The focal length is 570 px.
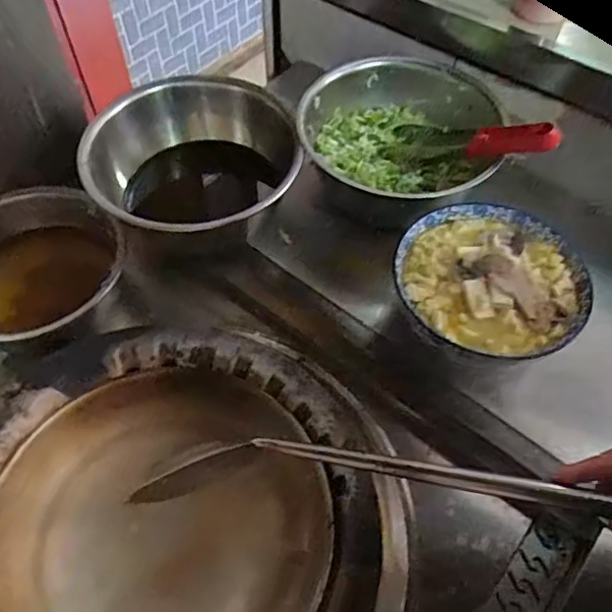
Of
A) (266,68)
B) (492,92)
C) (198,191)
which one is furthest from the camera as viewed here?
(266,68)

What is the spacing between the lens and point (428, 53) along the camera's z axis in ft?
2.507

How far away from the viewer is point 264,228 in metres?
0.718

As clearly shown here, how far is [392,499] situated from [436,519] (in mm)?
48

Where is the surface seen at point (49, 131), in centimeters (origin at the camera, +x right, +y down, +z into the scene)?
(-34.9, -23.7, 78.2)

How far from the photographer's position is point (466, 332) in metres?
0.562

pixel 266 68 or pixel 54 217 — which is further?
pixel 266 68

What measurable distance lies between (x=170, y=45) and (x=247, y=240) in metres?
1.407

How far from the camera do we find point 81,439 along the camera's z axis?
0.579 metres

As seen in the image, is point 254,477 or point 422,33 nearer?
point 254,477

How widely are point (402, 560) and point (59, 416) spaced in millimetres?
370

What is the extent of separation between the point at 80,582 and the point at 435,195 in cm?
53.7

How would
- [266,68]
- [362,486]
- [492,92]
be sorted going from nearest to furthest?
[362,486]
[492,92]
[266,68]

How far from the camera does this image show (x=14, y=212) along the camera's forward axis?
0.706 meters

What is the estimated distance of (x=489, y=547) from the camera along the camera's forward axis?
57.4cm

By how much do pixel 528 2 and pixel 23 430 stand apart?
687mm

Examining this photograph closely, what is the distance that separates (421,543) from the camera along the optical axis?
1.909ft

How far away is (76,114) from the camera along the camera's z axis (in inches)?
29.44

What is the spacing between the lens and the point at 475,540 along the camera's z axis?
0.577 metres

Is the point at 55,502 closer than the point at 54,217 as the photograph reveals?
Yes

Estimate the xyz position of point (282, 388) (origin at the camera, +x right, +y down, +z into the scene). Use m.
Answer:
(-0.024, 0.084, 0.582)

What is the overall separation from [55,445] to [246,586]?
0.232 meters

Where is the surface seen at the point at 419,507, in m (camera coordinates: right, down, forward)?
(0.117, 0.208, 0.593)
